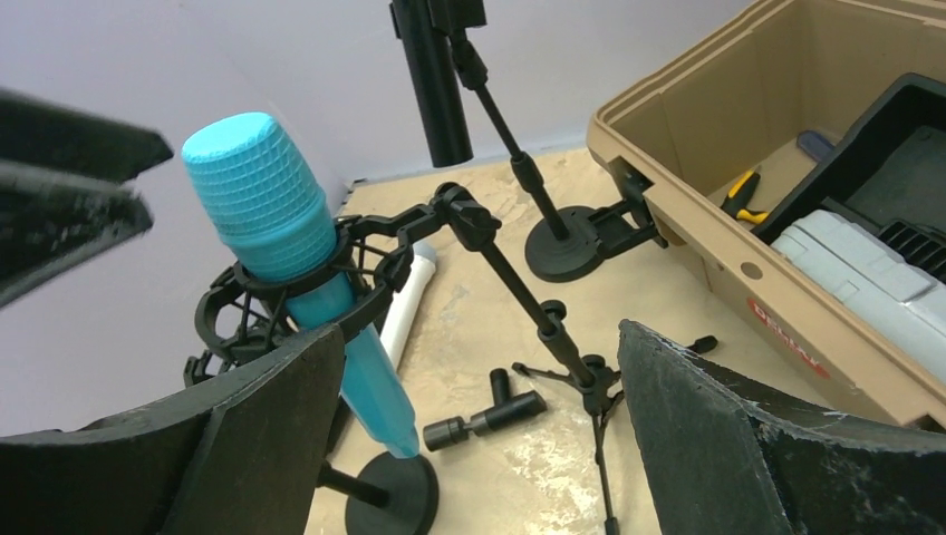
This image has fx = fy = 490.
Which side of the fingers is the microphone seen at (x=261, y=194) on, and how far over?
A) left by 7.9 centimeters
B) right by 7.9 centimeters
A
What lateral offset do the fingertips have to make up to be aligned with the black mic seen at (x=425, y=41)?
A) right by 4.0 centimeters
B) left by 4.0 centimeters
B
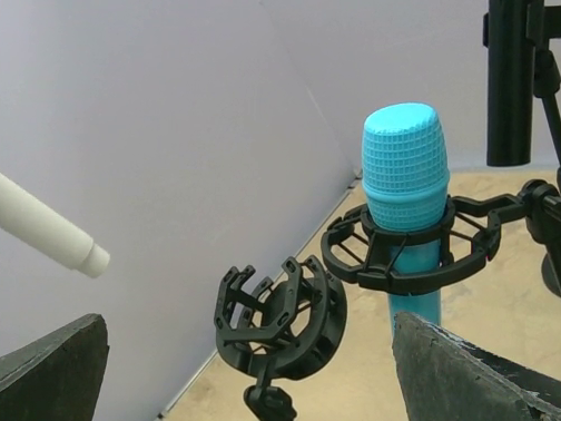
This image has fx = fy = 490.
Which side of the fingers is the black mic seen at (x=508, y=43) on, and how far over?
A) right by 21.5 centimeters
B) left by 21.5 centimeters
A
